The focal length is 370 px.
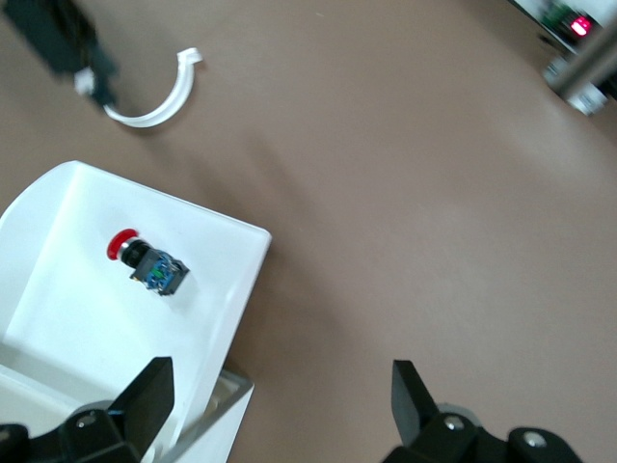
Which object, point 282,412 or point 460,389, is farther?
point 282,412

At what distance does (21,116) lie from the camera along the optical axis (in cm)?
62.4

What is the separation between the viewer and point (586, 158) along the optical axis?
470 millimetres

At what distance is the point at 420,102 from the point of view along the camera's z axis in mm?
513

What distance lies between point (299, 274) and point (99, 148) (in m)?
0.382

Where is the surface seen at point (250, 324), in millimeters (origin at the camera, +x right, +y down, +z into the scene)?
(-85, 128, 523)

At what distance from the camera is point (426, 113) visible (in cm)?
51.0

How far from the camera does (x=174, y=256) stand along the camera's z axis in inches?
15.63

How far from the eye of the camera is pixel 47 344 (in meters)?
0.408

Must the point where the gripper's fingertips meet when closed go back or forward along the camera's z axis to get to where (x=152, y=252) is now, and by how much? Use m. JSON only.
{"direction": "forward", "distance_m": 0.209}

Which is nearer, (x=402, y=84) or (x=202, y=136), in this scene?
(x=402, y=84)

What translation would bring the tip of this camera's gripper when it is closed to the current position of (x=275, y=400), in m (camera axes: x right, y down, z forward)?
(-0.038, 0.169, 0.344)

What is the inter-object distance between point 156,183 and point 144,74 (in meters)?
0.181

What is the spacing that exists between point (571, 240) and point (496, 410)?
23.2cm

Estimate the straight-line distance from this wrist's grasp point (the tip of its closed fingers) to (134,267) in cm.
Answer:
27.7

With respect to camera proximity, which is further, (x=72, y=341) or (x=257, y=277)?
(x=257, y=277)

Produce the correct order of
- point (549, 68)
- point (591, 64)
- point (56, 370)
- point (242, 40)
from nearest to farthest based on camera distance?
1. point (56, 370)
2. point (591, 64)
3. point (549, 68)
4. point (242, 40)

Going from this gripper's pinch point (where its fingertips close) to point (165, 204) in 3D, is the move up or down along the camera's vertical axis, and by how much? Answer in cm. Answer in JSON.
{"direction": "up", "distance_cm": 9.0}

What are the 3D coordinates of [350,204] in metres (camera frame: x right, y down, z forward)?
(0.054, -0.040, 0.515)

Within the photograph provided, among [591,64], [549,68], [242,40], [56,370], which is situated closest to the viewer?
[56,370]

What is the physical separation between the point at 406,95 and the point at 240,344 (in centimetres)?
41.7

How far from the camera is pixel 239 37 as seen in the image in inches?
22.41

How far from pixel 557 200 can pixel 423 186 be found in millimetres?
167

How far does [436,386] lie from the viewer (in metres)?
0.475

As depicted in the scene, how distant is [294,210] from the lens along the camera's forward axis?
527 mm

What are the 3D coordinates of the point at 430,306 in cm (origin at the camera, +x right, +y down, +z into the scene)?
(15.6, 9.6, 48.6)

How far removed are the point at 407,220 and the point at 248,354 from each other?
0.287 metres
